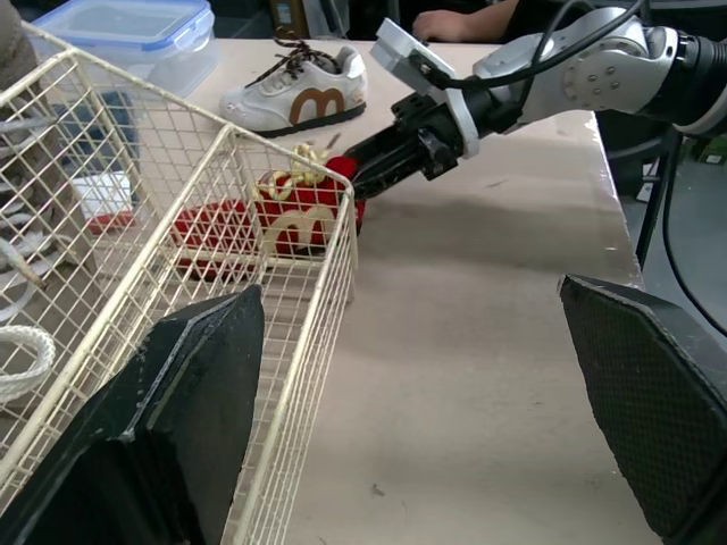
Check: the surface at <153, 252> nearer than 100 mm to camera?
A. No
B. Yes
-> A
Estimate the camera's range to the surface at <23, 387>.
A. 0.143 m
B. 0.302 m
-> A
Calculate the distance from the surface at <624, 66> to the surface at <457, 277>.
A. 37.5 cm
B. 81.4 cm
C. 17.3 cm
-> C
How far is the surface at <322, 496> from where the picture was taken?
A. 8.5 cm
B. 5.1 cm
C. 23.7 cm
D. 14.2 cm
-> C
